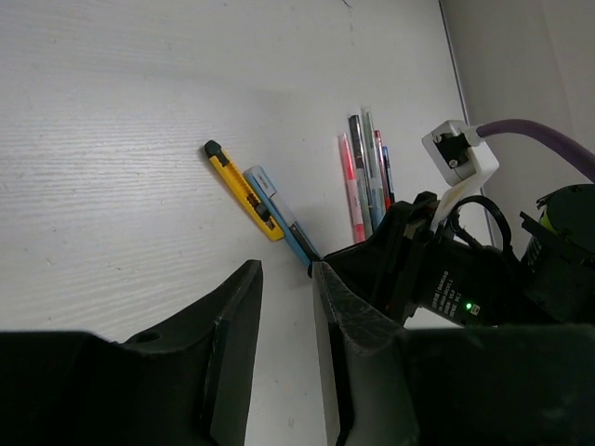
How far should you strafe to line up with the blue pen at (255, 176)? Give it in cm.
3.2 cm to the left

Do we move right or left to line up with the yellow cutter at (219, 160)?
Left

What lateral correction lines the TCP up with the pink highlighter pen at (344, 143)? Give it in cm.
5.5 cm to the right

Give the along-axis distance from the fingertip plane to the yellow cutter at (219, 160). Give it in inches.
Roughly 5.7 in

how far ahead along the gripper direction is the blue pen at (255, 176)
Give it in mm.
Roughly 152 mm

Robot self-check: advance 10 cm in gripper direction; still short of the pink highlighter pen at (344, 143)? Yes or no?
Yes

